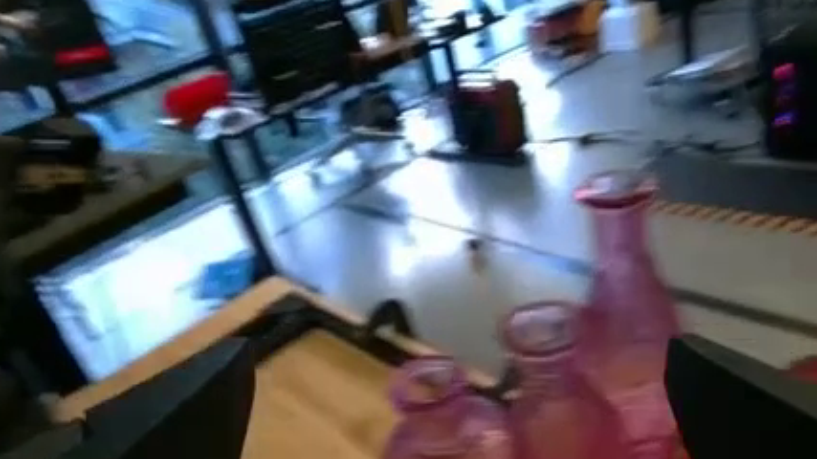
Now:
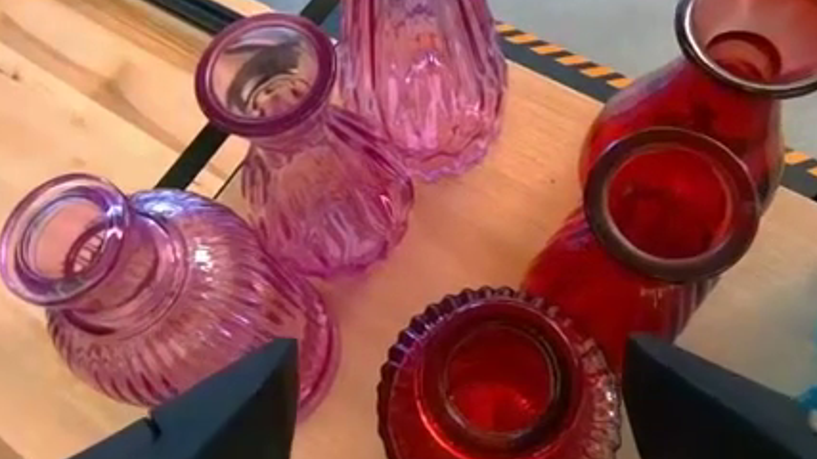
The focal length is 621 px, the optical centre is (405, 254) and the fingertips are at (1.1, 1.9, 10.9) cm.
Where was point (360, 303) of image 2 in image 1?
out of view
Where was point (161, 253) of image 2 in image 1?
[471, 416]
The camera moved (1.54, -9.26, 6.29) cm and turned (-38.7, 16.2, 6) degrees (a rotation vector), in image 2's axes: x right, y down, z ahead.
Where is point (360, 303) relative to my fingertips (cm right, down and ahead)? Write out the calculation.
In image 1: out of view, so can't triangulate
Estimated depth ~ 25.0 cm
Right of the camera = (x - centre x) * depth / focal length = (360 - 405) * 25.0 / 621 = -1.8 cm
Down from the camera = (y - centre y) * depth / focal length = (303 - 254) * 25.0 / 621 = 2.0 cm
Offset = (right, down, depth) - fingertips = (-1.8, 2.0, 25.0) - (1.1, 1.9, 10.9) = (-2.9, 0.1, 14.1) cm
Between the fingers? no
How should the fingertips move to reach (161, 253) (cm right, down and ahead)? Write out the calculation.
In image 1: (471, 416)
Lens distortion: small
With the camera's turn undone = (471, 416) rotated by (38.7, -16.2, -6) degrees = (279, -25)
Disparity in y = -25 - 253 = -278 px
Pixels from centre = -25 - 254 = -279 px
Depth = (focal length * move down - pixels from centre * move ahead) / disparity = (621 * (-9.26) - (-279) * 6.29) / (-278) = (-5750.46 - (-1754.91)) / (-278) = -3995.55 / (-278) = 14.4 cm
Right of the camera = (x - centre x) * depth / focal length = (161 - 405) * 14.4 / 621 = -5.7 cm
Down from the camera = (y - centre y) * depth / focal length = (253 - 254) * 14.4 / 621 = 0.0 cm
Offset = (right, down, depth) - fingertips = (-5.7, 0.0, 14.4) - (1.1, 1.9, 10.9) = (-6.8, -1.9, 3.5) cm
Between the fingers? no
